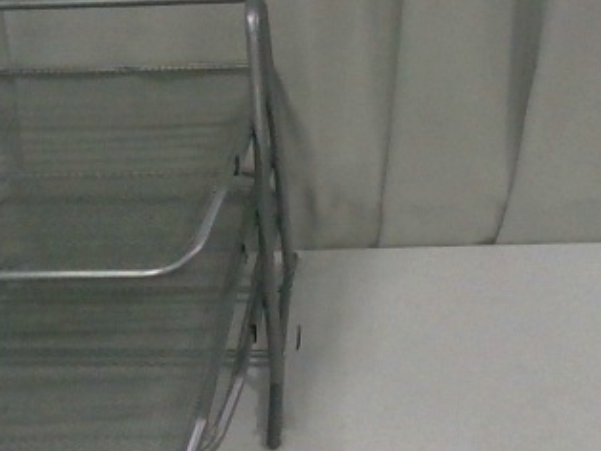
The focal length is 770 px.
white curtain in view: Yes
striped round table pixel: Not in this picture
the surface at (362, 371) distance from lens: 56.8 cm
